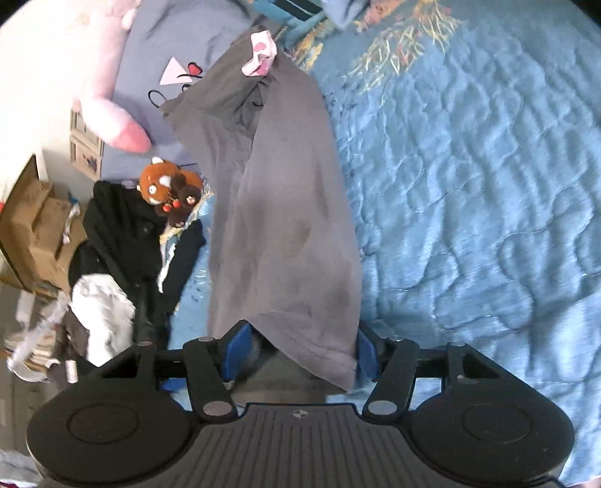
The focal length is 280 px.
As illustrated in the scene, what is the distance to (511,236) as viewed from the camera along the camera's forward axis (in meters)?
0.082

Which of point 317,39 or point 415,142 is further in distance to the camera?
point 317,39

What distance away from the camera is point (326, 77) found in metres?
0.226

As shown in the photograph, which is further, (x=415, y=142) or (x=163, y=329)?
(x=163, y=329)

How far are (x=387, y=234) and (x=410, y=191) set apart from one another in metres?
0.025

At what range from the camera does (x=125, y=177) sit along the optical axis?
891 mm

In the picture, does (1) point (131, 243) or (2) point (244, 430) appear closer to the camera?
(2) point (244, 430)

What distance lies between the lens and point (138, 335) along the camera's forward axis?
2.283ft

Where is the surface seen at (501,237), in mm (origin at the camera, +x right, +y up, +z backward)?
(76, 9, -86)

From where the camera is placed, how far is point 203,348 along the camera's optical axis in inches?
3.34

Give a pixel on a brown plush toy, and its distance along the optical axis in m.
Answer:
(169,188), 0.759 m

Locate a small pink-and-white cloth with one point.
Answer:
(261,54)

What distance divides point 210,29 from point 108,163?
26.94 inches

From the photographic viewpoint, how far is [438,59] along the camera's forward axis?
0.386 feet

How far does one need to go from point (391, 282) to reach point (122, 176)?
3.677 ft

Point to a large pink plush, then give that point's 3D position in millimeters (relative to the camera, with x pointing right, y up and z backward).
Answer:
(109, 75), at (-569, 546, -533)

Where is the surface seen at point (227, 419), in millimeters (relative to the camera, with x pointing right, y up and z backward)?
(-17, -35, -53)

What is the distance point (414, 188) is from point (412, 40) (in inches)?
4.70

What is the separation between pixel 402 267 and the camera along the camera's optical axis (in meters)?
0.124

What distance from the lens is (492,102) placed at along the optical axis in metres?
0.091
